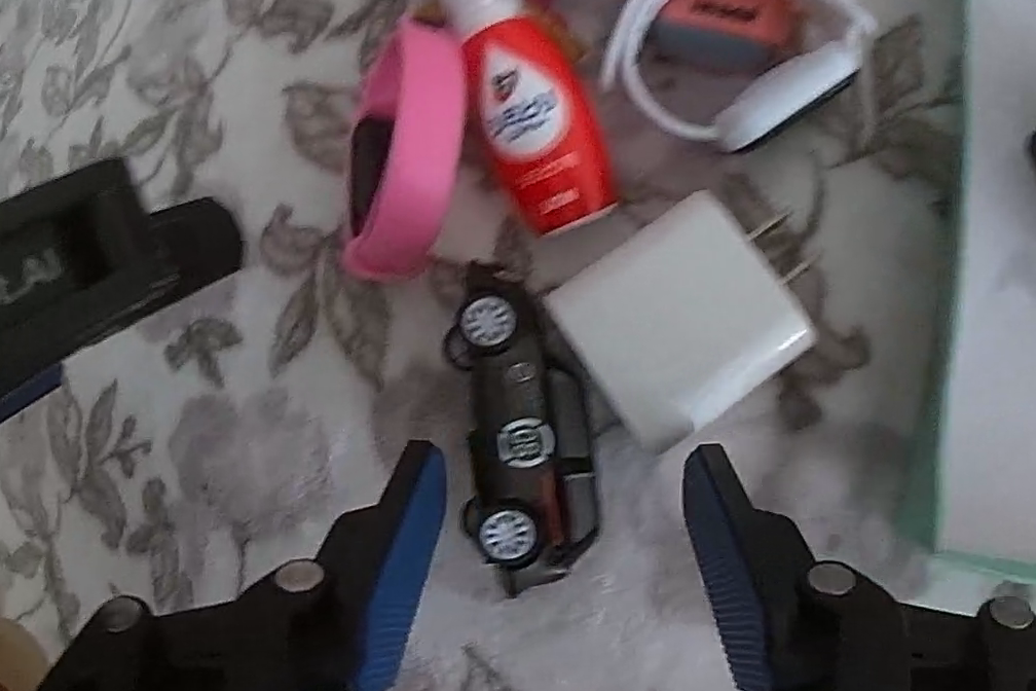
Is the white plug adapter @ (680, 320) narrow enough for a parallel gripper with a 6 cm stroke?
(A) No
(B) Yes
B
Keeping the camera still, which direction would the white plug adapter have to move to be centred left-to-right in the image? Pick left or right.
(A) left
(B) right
A
